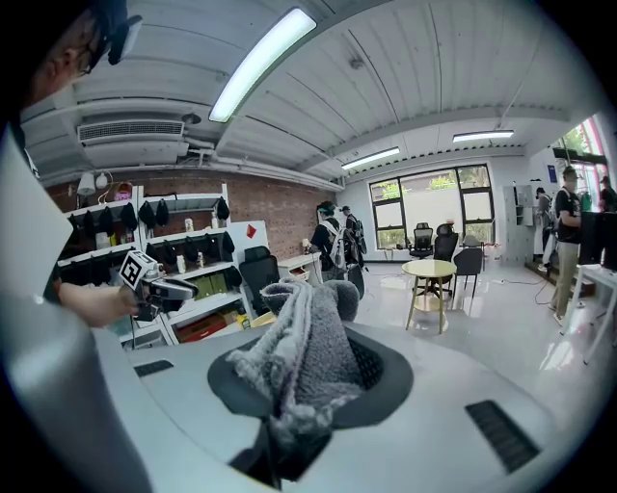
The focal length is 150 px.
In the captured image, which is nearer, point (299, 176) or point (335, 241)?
point (335, 241)

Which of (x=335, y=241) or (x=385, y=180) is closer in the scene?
(x=335, y=241)

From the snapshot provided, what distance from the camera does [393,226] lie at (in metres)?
4.271

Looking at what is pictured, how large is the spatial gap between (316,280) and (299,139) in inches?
113.97

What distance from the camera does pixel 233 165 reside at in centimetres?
208.8

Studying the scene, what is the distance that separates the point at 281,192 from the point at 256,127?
1.573 metres

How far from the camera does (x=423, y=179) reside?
3438 millimetres

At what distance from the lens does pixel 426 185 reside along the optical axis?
341.6cm

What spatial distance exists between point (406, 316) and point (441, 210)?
136.58 inches

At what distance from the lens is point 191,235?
4.483 feet

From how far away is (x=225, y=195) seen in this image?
166.5 cm

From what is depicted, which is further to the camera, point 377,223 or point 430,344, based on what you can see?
point 377,223

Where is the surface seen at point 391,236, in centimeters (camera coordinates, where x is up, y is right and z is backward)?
(39.6, 256.5, -435.3)

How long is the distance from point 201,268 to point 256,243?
0.828m

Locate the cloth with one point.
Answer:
(304, 356)

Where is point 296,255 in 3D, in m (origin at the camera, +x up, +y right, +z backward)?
(-0.173, -0.382, -3.601)

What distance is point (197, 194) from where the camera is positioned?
140.6 cm

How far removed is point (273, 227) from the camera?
3.077 m
